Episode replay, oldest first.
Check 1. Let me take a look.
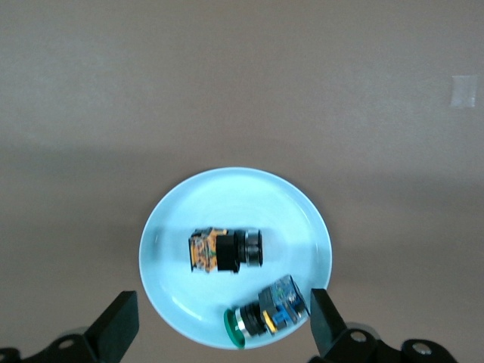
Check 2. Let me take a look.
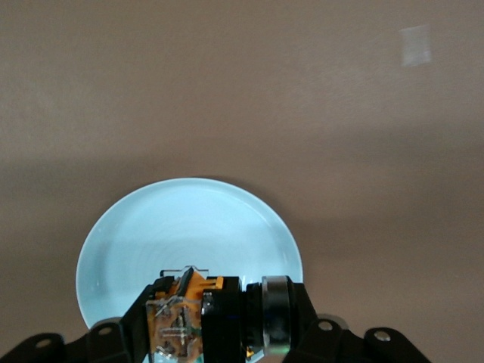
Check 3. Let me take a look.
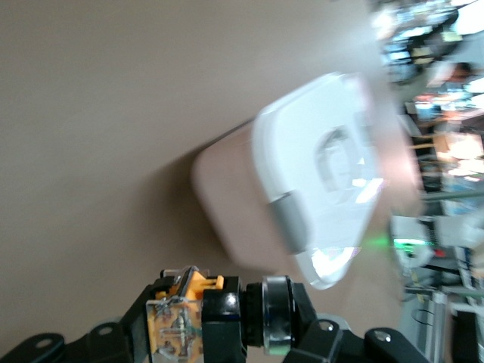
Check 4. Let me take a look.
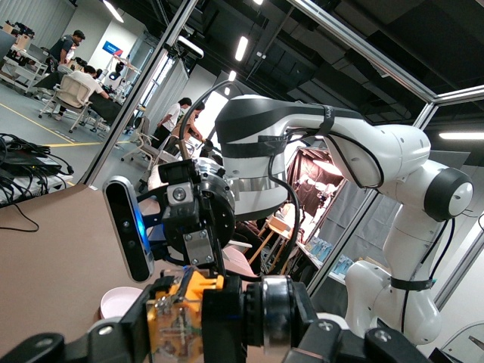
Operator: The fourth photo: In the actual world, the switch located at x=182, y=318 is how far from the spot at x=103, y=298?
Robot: 68.1cm
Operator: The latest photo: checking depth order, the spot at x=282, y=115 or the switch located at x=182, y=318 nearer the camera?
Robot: The switch located at x=182, y=318
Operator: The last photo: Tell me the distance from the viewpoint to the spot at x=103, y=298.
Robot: 69.2cm
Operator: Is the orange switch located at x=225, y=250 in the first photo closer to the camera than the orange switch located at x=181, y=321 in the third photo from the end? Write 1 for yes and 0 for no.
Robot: 0
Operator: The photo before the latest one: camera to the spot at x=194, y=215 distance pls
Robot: 40.9cm
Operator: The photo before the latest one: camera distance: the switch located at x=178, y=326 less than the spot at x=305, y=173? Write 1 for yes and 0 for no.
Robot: 1
